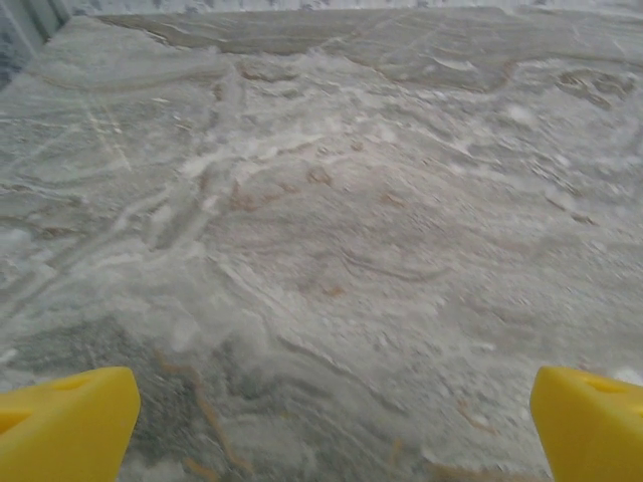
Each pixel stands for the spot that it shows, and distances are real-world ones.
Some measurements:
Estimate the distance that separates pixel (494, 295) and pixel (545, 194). 0.075 meters
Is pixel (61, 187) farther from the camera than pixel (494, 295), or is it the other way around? pixel (61, 187)
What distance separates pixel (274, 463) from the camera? 0.134 meters
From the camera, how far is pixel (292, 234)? 0.197 meters
